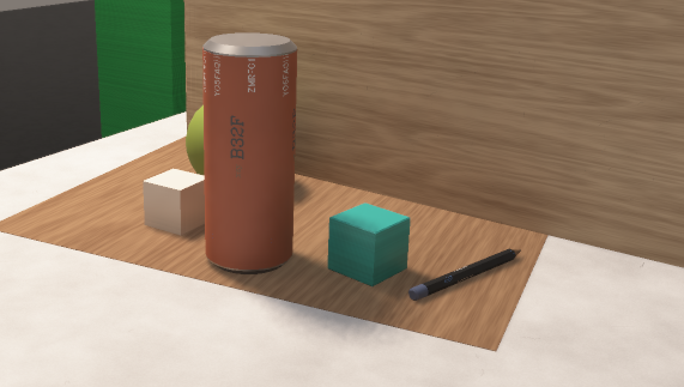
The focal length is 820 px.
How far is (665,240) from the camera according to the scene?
517 millimetres

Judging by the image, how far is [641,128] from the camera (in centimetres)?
50.5

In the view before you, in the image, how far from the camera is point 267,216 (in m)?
0.465

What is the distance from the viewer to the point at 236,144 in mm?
448

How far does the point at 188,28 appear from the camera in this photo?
0.668 metres

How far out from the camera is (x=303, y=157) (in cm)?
64.3

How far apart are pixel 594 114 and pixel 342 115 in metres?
0.184

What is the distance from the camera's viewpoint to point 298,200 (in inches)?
23.47

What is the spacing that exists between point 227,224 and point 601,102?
0.241 m

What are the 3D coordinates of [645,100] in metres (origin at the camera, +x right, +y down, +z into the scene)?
(0.180, -0.056, 0.499)

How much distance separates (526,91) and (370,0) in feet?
0.416

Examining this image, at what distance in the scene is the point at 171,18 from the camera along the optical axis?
73.13 inches

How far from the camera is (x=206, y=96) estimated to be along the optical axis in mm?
451

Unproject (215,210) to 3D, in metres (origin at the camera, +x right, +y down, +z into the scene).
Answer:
(-0.073, 0.010, 0.468)

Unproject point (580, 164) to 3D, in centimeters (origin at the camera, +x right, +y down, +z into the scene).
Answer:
(15.1, -1.8, 53.1)

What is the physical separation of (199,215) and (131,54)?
1.505m
